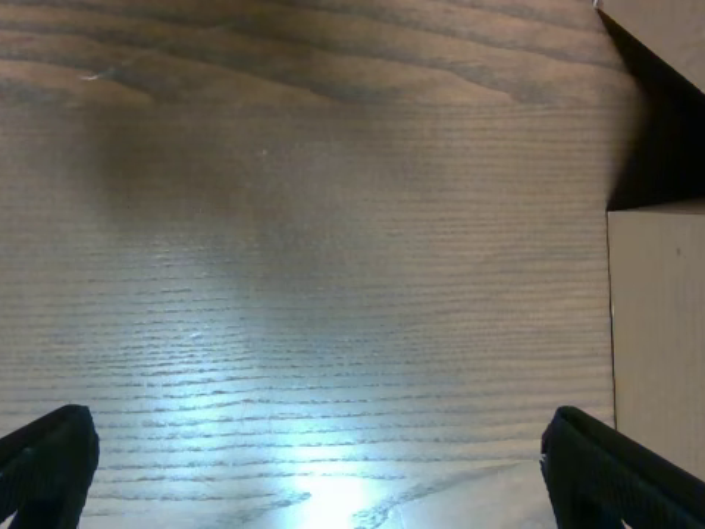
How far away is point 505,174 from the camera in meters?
0.232

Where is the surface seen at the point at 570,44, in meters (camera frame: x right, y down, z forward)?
(0.102, -0.104, 0.232)

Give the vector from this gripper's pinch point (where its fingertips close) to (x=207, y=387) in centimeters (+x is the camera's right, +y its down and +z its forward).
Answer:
(-5.6, 2.1, 11.5)

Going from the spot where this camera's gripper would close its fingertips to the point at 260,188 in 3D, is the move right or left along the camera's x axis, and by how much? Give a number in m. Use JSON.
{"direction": "left", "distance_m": 0.031}

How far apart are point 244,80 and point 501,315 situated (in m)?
0.163

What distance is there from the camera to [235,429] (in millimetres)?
215

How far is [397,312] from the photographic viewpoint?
8.96 inches

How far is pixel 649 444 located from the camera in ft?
0.798

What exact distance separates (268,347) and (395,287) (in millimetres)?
65

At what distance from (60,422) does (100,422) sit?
139 millimetres

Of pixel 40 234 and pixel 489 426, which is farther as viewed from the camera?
pixel 489 426

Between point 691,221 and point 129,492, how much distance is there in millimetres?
264

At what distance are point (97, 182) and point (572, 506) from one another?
19.2 cm

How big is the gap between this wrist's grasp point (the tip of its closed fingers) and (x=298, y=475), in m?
0.148

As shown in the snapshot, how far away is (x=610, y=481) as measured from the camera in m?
0.077

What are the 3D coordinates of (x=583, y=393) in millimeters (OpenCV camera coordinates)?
(120, 67, 259)

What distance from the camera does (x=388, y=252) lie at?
0.223 metres

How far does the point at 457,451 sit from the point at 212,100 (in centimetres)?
20.4

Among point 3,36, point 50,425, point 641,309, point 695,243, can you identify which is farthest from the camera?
point 641,309

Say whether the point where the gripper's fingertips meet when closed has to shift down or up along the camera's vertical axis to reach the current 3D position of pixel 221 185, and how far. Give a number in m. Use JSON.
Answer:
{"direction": "up", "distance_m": 0.068}

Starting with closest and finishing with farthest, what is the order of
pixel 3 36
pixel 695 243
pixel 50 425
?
pixel 50 425, pixel 3 36, pixel 695 243

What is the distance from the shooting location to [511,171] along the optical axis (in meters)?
0.233

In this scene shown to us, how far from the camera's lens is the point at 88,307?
193 mm

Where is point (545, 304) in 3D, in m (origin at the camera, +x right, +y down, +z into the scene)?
(0.096, 0.020, 0.246)

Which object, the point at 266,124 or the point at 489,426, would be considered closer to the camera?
the point at 266,124

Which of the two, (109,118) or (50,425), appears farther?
(109,118)

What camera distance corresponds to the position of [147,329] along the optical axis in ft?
0.657
